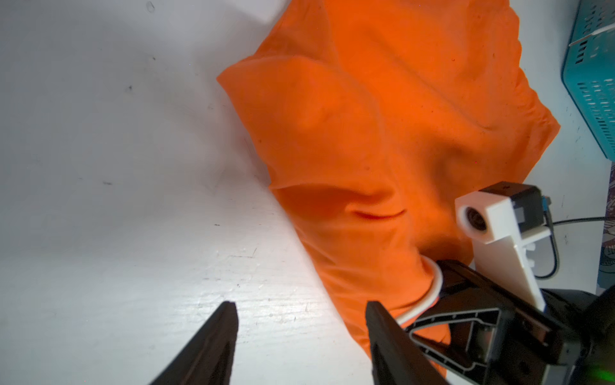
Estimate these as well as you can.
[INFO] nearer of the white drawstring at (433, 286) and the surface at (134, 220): surface at (134, 220)
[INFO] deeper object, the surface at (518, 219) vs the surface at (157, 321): surface at (518, 219)
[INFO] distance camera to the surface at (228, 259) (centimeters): 15
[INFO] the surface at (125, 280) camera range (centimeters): 13
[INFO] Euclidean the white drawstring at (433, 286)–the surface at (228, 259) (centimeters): 15
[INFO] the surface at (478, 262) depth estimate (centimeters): 18
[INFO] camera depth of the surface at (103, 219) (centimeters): 12
